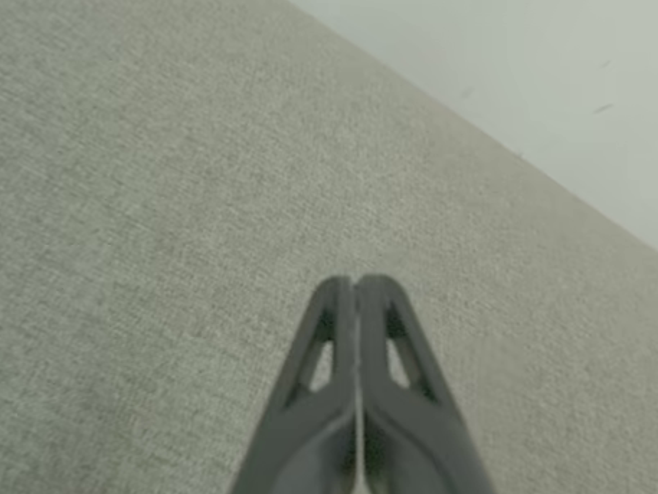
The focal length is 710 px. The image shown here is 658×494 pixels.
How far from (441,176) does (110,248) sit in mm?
183

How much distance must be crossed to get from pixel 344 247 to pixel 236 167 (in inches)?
1.88

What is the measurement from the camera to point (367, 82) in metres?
0.367

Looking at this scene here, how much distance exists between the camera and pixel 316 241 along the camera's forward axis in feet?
0.822

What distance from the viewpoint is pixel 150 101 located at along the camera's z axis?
251mm

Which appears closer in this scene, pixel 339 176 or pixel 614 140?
pixel 339 176

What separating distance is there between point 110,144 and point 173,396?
8.6 centimetres

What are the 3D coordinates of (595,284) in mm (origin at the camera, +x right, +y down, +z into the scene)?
(132, 18, 358)

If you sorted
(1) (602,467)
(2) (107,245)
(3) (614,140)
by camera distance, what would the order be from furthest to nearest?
1. (3) (614,140)
2. (1) (602,467)
3. (2) (107,245)

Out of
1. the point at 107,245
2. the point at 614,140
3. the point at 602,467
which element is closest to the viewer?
the point at 107,245

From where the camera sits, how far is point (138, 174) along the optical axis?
22.3 centimetres

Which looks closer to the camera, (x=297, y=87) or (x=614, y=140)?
(x=297, y=87)

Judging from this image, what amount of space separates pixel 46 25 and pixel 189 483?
167 millimetres

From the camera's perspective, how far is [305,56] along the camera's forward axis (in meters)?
0.348

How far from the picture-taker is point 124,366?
18.2 centimetres

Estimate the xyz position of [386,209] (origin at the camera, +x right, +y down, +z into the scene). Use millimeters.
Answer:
(23, -15, 290)

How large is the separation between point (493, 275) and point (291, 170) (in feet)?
0.320

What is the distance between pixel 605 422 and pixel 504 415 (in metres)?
0.057

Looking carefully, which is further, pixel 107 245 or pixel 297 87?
pixel 297 87

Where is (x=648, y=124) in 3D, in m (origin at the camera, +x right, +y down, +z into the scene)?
(0.272, -0.105, 0.604)

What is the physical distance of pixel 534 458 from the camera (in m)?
0.243

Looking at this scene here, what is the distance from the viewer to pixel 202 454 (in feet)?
0.588

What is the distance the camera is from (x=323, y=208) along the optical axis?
0.872 ft
